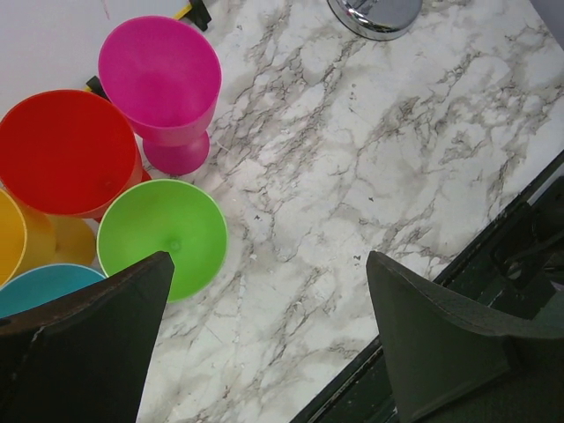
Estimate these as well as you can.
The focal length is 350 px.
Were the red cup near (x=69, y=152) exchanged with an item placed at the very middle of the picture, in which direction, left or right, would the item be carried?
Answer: Left
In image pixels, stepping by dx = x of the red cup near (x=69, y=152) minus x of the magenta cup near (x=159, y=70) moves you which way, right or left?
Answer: Left
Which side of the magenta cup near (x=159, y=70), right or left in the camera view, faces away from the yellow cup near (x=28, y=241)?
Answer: Right
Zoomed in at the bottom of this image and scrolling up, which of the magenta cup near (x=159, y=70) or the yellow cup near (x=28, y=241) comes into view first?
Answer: The yellow cup
